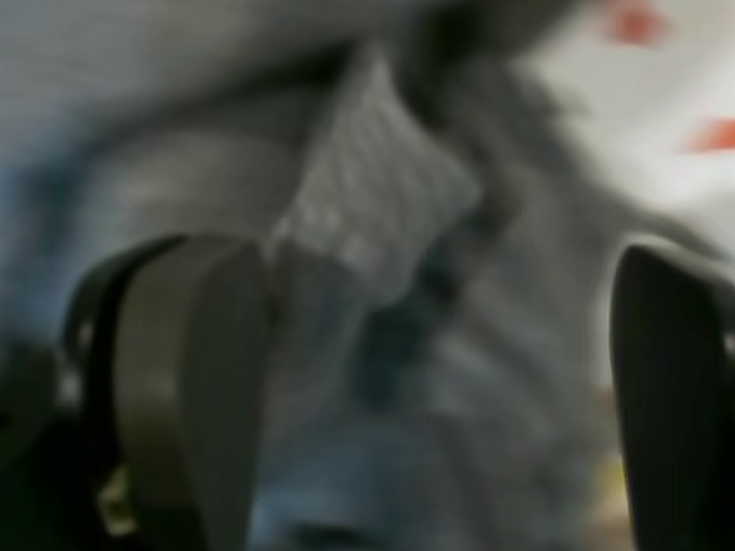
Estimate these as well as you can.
Point (675, 161) is at a depth of 15 centimetres.
The distance from point (675, 161) to point (713, 123) is 1 centimetre.
The estimated depth of point (660, 106) from the camera is 16 centimetres.
Judging by eye, point (656, 205) is 16 centimetres from the camera.
Point (685, 217) has a depth from the camera of 15 centimetres.
The camera sees point (713, 123) at a depth of 15 centimetres.
